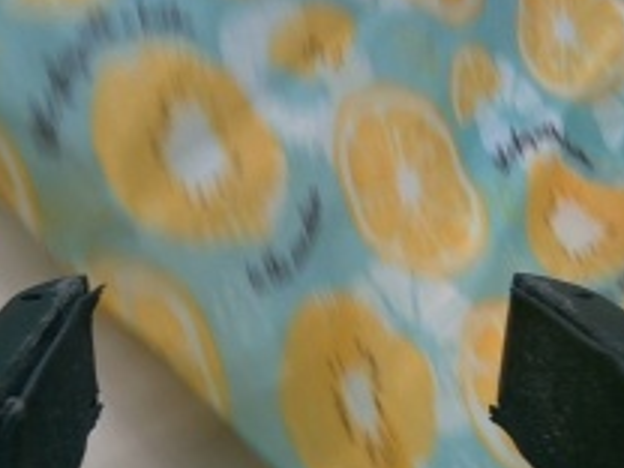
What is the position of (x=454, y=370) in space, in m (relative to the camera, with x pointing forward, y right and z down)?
(0.166, 0.035, 0.034)

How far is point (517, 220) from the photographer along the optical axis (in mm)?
199

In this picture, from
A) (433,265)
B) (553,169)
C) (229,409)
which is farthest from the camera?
(553,169)

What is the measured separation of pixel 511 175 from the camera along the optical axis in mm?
206

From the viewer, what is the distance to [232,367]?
0.15 m

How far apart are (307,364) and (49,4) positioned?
0.337ft

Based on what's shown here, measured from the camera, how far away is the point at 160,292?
150 mm

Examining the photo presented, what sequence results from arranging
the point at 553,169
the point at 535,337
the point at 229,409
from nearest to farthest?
the point at 535,337 < the point at 229,409 < the point at 553,169

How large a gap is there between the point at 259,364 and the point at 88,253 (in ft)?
0.16

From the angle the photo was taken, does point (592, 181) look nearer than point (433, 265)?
No

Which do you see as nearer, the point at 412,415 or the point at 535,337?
the point at 535,337

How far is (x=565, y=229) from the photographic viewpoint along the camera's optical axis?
8.04 inches

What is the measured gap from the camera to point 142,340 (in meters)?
0.15

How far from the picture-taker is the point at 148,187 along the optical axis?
0.15 m

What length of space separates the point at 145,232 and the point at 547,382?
94 mm

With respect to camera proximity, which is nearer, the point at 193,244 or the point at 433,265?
the point at 193,244

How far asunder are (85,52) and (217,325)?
0.07 m

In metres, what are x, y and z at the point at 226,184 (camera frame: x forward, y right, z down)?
(0.157, -0.021, -0.012)

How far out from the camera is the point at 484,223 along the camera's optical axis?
194mm

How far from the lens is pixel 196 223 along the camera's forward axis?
152 mm

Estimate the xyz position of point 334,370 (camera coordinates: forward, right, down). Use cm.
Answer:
(15.4, 0.5, 3.2)

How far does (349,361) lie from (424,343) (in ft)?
0.07
